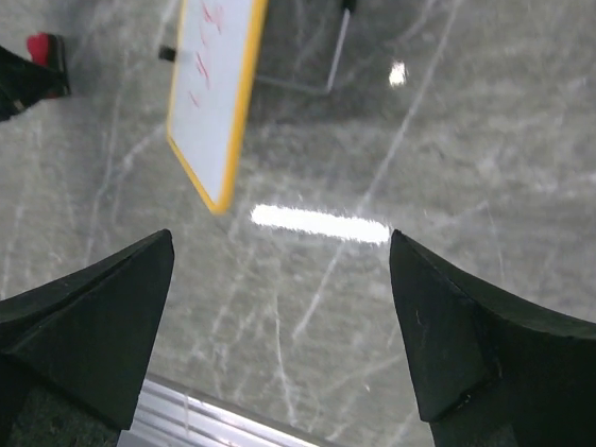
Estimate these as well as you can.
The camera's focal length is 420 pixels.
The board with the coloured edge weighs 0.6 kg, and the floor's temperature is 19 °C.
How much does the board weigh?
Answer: The board weighs 0.6 kg.
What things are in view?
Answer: There is a white board with a yellow-orange edge, a thin metal frame, a black and red object, and two dark gripper fingers over a grey floor.
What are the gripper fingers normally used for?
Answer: They are used for grasping and holding objects.
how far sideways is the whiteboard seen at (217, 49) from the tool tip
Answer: 44 millimetres to the left to line up with the whiteboard seen at (217, 49).
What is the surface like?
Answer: It is a shiny grey floor with pale marble-like veins.
